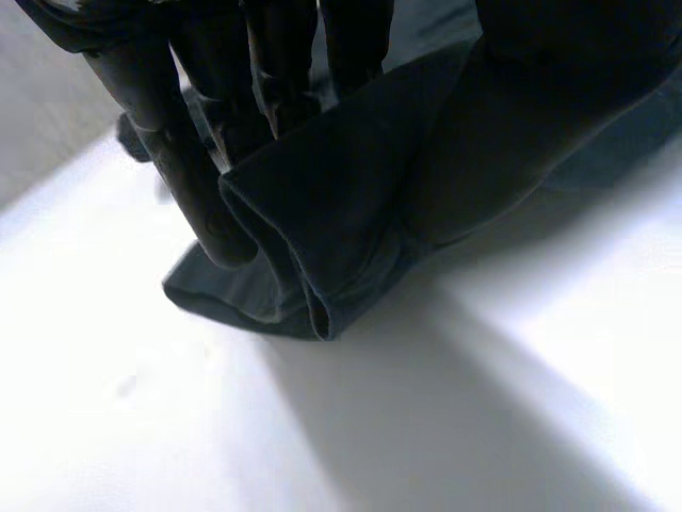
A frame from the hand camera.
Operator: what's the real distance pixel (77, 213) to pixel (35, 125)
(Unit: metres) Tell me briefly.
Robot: Going straight from pixel (77, 213) to pixel (35, 125) covers 0.227 m.
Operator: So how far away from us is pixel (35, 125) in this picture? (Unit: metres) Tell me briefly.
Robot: The depth of pixel (35, 125) is 0.626 m.
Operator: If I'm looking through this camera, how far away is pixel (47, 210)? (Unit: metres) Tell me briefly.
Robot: The depth of pixel (47, 210) is 0.569 m.
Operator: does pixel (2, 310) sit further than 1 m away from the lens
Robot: no
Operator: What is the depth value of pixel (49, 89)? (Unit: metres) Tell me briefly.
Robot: Along the camera's viewing axis, pixel (49, 89) is 0.616 m out.
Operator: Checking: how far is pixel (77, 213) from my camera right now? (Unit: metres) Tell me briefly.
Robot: Pixel (77, 213) lies at roughly 0.515 m from the camera.
